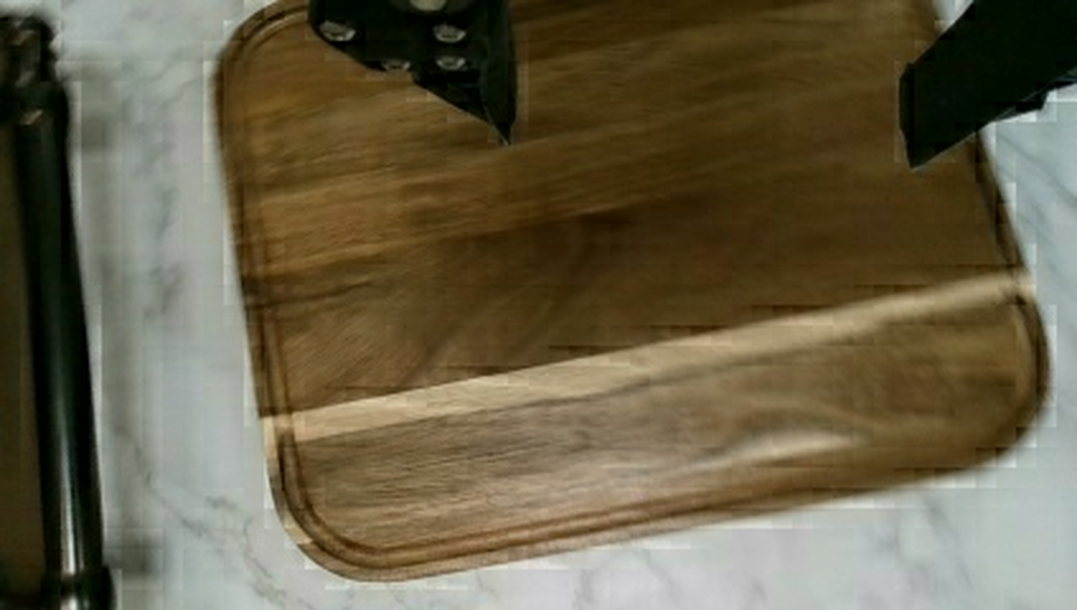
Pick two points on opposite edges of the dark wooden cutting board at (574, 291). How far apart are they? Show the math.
Real size ≈ 39.7 cm
Opposite edges: (242, 291), (1032, 291)
Apparent size = 1032 − 242 = 790 px
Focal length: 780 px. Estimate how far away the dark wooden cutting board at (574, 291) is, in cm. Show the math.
Distance = focal length × real size / apparent size = 780 × 39.7 / 790 = 39.2 cm
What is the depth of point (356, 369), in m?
0.391
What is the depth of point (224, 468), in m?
0.400
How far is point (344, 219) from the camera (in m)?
0.404
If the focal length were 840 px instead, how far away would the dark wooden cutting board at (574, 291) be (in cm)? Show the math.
Distance = focal length × real size / apparent size = 840 × 39.7 / 790 = 42.2 cm
